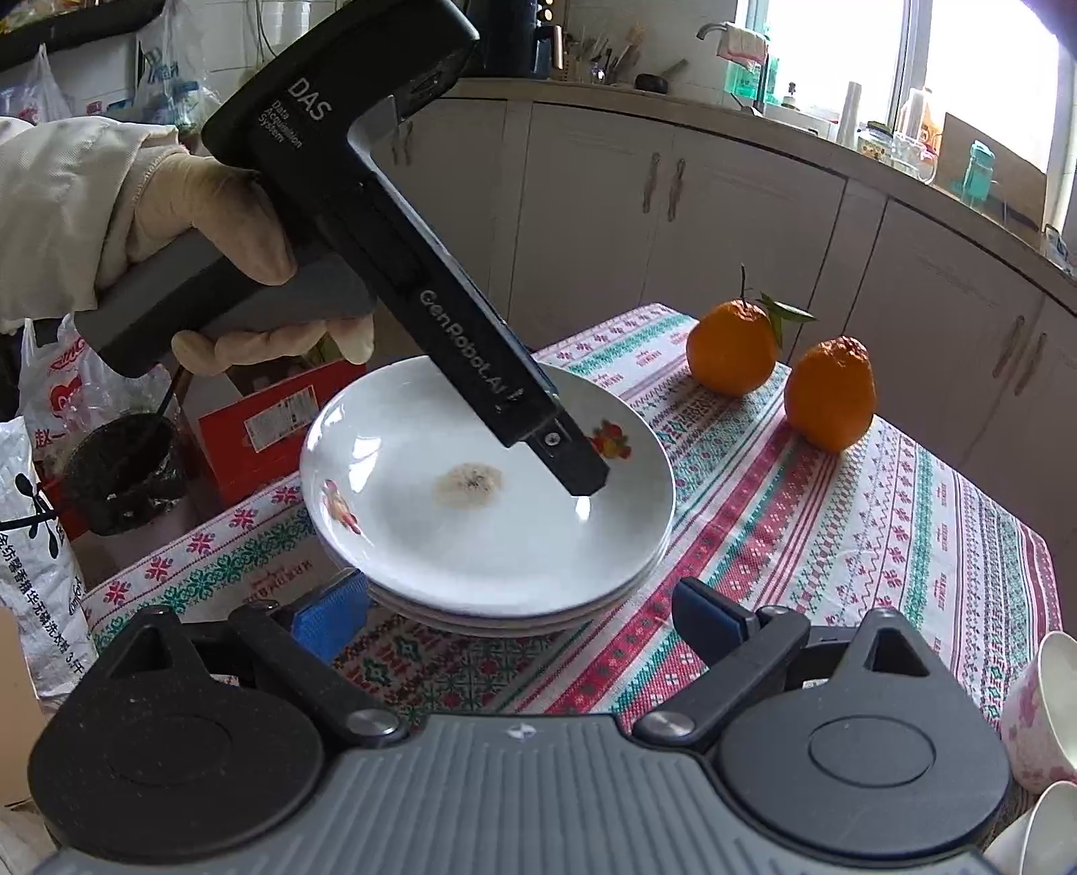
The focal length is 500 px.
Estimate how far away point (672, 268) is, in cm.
102.1
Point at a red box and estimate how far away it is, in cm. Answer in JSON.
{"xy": [252, 439], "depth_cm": 71.8}
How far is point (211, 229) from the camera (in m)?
0.125
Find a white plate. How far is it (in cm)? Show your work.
Pixel: (522, 551)
Edge pixels: (301, 475), (673, 503)
Size in pixels = √((673 − 301)² + (503 − 475)²) = 373 px
True size ≈ 17.5 cm
Distance = focal length × true size / size in pixels = 500 × 17.5 / 373 = 23.5 cm
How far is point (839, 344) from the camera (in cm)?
32.8
